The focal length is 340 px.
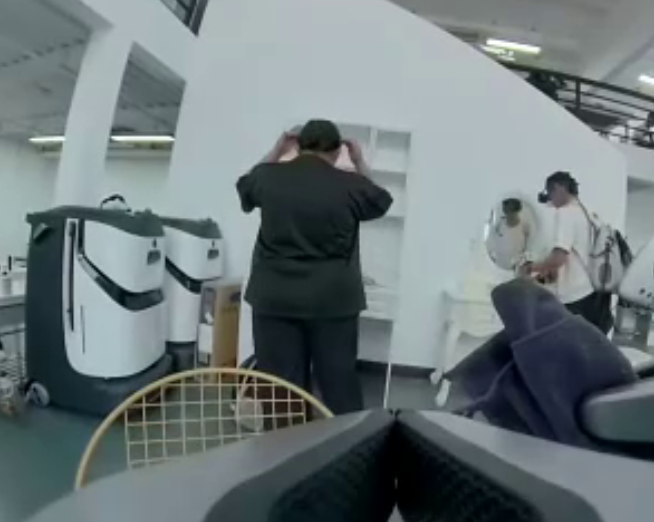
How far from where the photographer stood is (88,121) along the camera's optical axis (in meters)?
2.021

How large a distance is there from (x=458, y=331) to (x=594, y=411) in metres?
2.118

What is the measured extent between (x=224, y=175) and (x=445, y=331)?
7.038ft

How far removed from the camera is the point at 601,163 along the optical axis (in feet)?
7.050

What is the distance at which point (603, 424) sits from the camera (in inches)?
5.19

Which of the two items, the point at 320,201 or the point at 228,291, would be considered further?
the point at 228,291

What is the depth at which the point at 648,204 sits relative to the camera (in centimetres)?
407.2

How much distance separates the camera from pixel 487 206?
2.323 meters

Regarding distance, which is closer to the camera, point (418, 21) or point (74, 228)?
point (74, 228)

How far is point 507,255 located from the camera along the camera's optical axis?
2272 millimetres

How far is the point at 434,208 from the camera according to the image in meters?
2.387

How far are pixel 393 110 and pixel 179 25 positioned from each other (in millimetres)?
2043

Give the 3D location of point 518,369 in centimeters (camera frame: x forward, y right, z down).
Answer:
(16.7, 10.6, 6.3)

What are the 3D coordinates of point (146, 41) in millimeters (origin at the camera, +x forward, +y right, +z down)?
(2273, -1480, -1677)

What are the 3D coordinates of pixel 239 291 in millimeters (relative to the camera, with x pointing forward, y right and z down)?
(2314, -593, 206)

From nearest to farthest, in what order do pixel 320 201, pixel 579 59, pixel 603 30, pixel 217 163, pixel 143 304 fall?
pixel 320 201
pixel 143 304
pixel 217 163
pixel 603 30
pixel 579 59

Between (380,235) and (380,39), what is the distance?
163.8cm

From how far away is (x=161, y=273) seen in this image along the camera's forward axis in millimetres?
1990

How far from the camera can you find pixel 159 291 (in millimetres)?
1983

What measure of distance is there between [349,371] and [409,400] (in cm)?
101.0

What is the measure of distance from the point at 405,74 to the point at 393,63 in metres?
0.136

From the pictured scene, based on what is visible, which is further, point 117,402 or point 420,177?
point 420,177

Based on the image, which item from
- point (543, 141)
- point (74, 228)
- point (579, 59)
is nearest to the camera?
point (74, 228)
